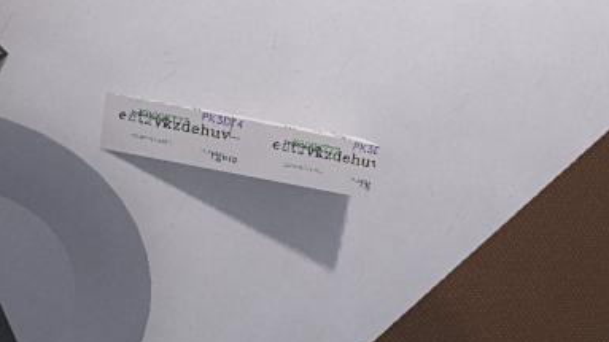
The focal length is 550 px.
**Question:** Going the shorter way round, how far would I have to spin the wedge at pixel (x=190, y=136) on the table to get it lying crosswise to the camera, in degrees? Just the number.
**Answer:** 11

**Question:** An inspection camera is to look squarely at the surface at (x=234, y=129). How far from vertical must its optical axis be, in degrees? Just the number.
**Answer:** 14

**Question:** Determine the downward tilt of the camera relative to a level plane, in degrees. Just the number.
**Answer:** 73

